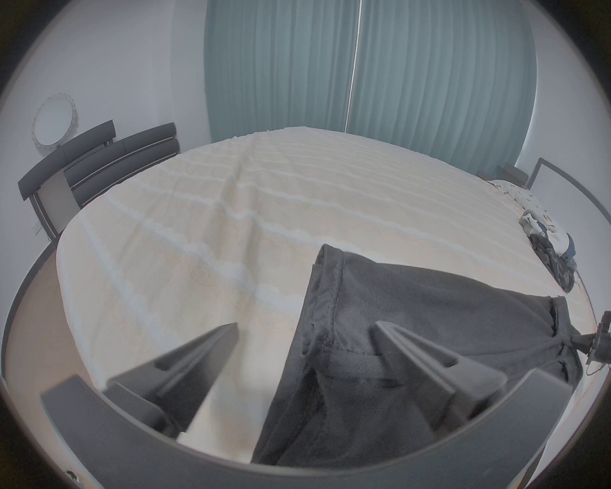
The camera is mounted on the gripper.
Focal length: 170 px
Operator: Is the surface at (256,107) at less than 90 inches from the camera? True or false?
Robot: true
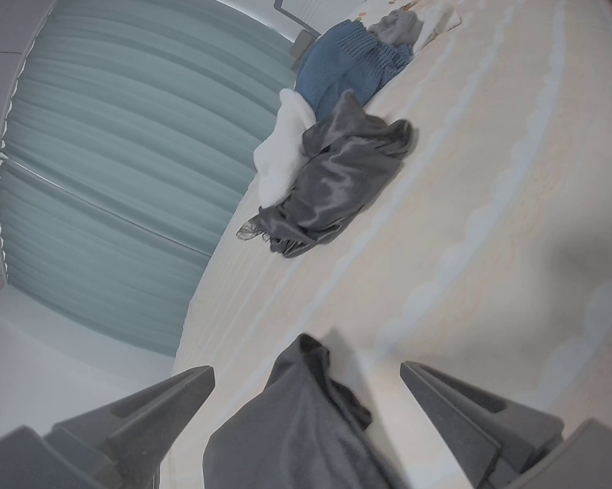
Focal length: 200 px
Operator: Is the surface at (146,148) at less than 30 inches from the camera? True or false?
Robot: false
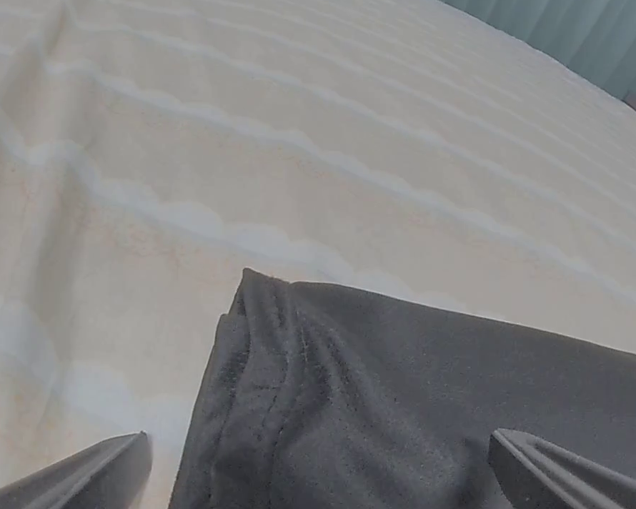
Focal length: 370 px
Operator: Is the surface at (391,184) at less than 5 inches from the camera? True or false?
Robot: false
